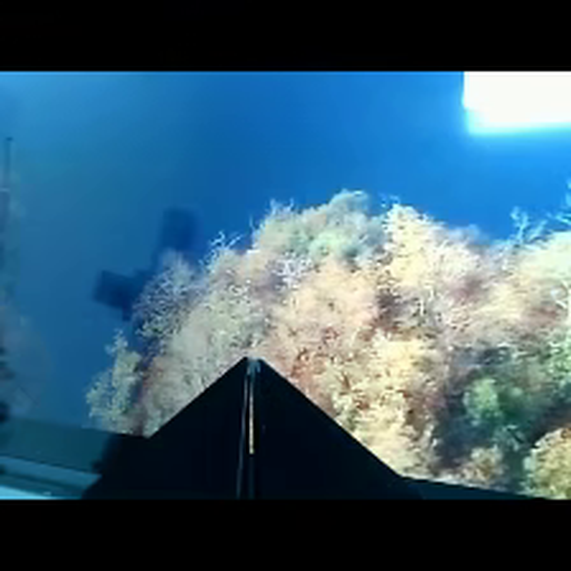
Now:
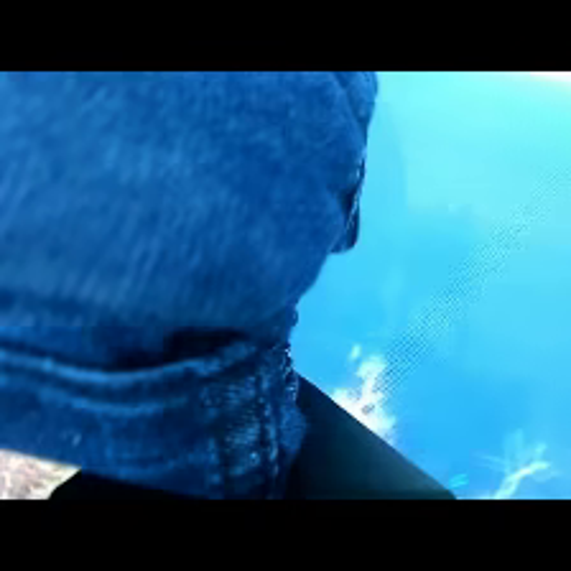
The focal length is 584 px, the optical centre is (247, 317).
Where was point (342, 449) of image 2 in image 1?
on the gripper
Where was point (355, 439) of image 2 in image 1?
on the gripper
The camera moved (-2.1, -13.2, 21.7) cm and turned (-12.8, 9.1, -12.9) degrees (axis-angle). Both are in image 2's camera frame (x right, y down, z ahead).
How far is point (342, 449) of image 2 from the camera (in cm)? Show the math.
Match in image 1: it moves with the camera, so can't triangulate
Depth: about 10.8 cm
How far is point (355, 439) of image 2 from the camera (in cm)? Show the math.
Match in image 1: it moves with the camera, so can't triangulate
Depth: about 11.3 cm
